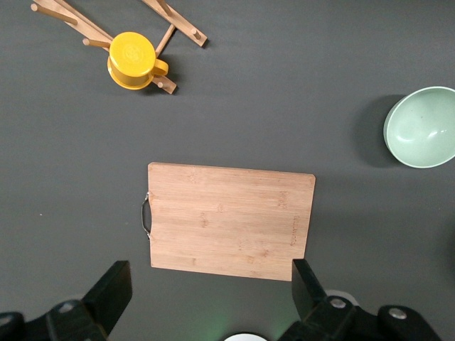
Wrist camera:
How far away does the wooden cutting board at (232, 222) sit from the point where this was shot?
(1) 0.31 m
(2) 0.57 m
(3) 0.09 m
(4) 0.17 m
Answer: 2
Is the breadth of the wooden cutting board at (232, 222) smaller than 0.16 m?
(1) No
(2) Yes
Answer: 1
